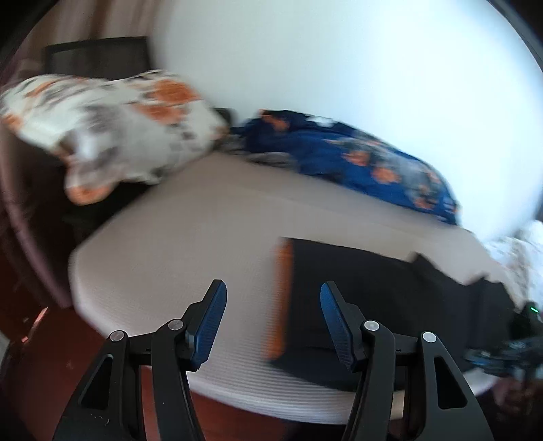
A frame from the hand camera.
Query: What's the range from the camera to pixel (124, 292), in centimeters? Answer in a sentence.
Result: From the viewpoint of this photo, pixel (124, 292) is 19.3cm away.
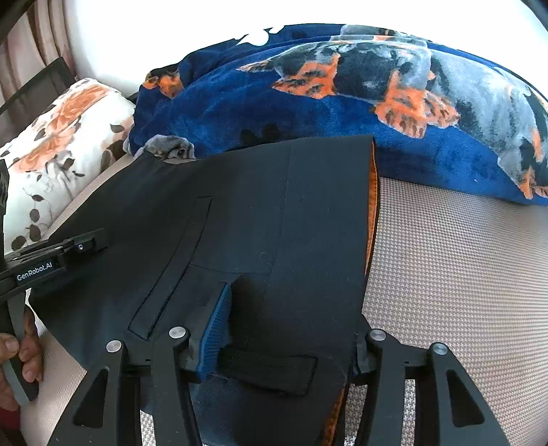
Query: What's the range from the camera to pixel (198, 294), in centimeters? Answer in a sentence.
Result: From the viewpoint of this photo, pixel (198, 294) is 12.0cm away.
